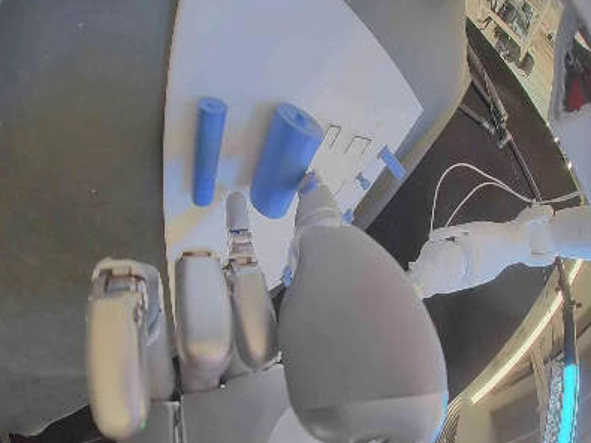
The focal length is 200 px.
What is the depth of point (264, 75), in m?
0.094
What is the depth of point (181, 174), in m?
0.106
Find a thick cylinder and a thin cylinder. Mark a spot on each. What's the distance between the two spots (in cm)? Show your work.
Thick cylinder: at (286, 159), depth ≈ 11.5 cm
Thin cylinder: at (208, 150), depth ≈ 9.1 cm
Gap in the image plane ≈ 3.8 cm
Depth gap = 11.5 − 9.1 = 2.4 cm
Total distance = √(gap in the image plane² + depth gap²) = √(3.8² + 2.4²) = 4.5 cm
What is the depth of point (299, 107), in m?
0.126
